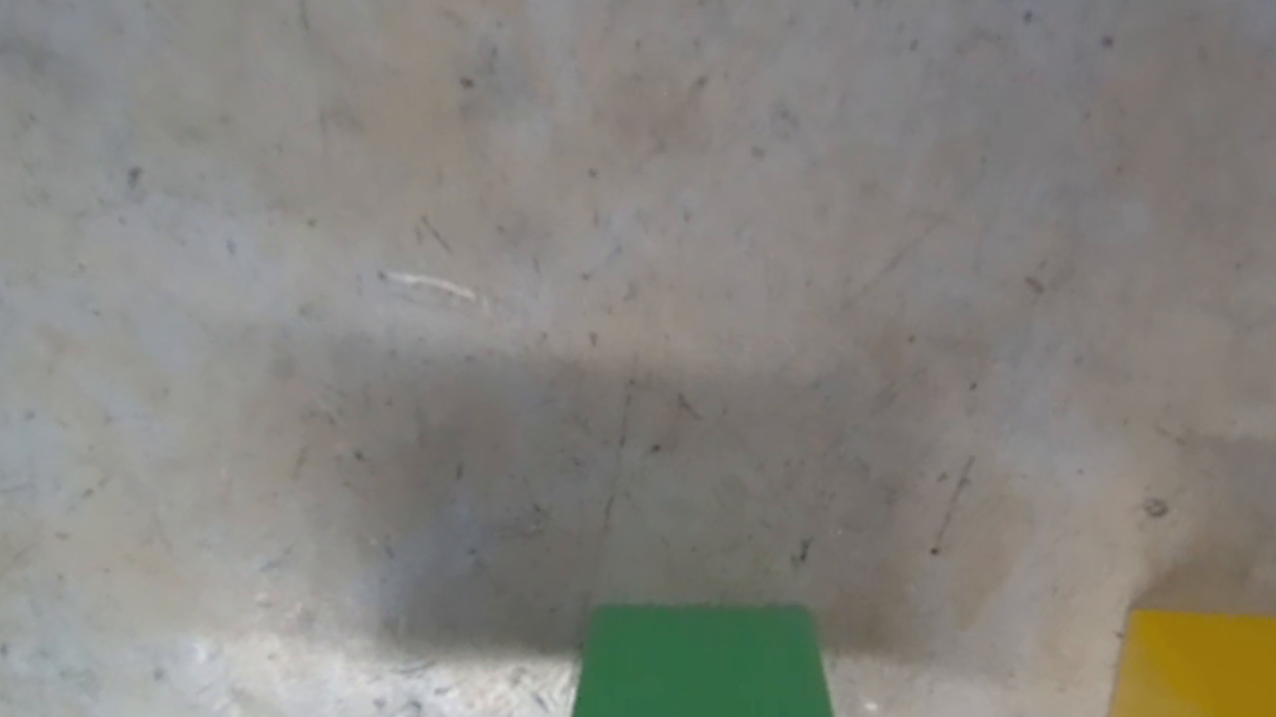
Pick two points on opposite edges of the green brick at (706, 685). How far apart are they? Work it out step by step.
Actual size ≈ 3.2 cm
Endpoints: (578, 685), (828, 685)
Size in pixels = 828 − 578 = 250 px
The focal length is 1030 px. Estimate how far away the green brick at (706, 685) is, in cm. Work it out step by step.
Depth = focal length × actual size / size in pixels = 1030 × 3.2 / 250 = 13.2 cm
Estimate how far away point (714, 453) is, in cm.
14.2
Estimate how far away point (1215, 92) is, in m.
0.13
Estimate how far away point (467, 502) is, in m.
0.14
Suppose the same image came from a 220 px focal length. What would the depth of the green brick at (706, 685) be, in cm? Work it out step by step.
Depth = focal length × actual size / size in pixels = 220 × 3.2 / 250 = 2.8 cm
